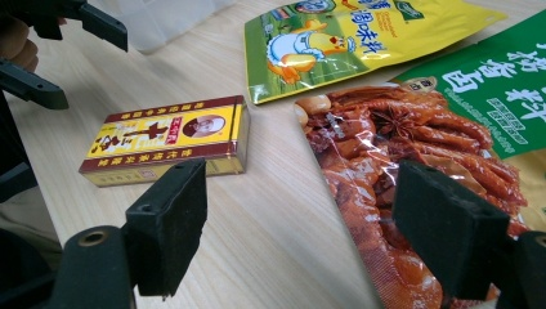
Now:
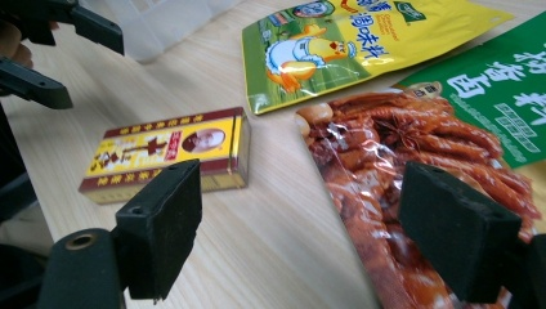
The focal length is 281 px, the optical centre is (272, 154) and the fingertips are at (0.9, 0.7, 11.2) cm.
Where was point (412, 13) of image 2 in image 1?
[411, 12]
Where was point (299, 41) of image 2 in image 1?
[300, 35]
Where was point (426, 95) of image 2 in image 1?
[422, 89]
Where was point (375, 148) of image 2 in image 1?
[371, 138]
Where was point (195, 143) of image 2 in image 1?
[195, 128]
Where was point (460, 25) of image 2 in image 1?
[456, 24]
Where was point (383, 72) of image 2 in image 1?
[380, 67]
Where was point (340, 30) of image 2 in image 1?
[340, 25]
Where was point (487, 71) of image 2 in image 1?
[480, 68]
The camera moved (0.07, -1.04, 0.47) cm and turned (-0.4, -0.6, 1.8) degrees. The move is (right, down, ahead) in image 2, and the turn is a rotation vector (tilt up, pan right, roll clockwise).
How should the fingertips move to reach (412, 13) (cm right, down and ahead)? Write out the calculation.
Match in image 1: (411, 12)
Lens distortion: small
Corrected for the turn = (411, 12) rotated by (0.4, 0.6, -1.8) degrees = (411, 4)
Shift in y = 4 - 13 = -9 px, too small to triangulate
Depth: about 25.0 cm
Right of the camera: about 12.6 cm
Down from the camera: about -12.7 cm
From the fingertips = (right, down, depth) - fingertips = (12.6, -12.7, 25.0) - (0.9, 0.7, 11.2) = (11.7, -13.4, 13.8) cm
Between the fingers? no
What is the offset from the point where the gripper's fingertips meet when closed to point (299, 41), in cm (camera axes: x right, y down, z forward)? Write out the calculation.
Match in image 1: (300, 35)
Lens distortion: small
Corrected for the turn = (300, 35) rotated by (0.4, 0.6, -1.8) degrees = (299, 32)
Shift in y = 32 - 41 = -9 px, too small to triangulate
Depth: about 24.7 cm
Right of the camera = (x - centre x) * depth / focal length = (299 - 272) * 24.7 / 281 = 2.4 cm
Down from the camera = (y - centre y) * depth / focal length = (41 - 154) * 24.7 / 281 = -9.9 cm
From the fingertips = (right, down, depth) - fingertips = (2.4, -9.9, 24.7) - (0.9, 0.7, 11.2) = (1.5, -10.6, 13.5) cm
Between the fingers? no
